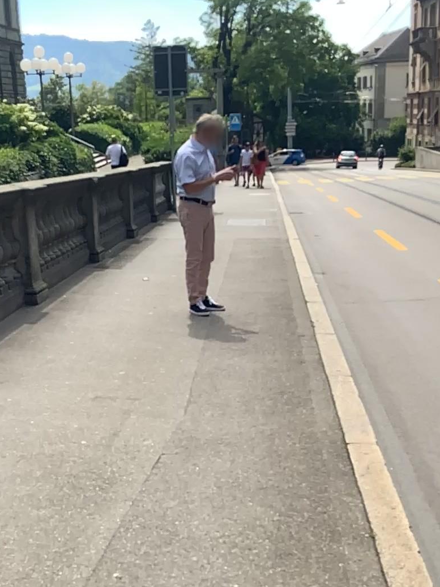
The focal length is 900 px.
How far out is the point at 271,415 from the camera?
486 cm

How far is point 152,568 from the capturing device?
119 inches

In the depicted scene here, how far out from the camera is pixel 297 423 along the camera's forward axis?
4746mm

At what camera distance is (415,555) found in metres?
3.30

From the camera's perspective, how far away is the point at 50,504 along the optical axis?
3536 millimetres

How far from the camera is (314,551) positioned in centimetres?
318

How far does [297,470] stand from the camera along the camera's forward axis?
403cm

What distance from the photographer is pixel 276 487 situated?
3.80m
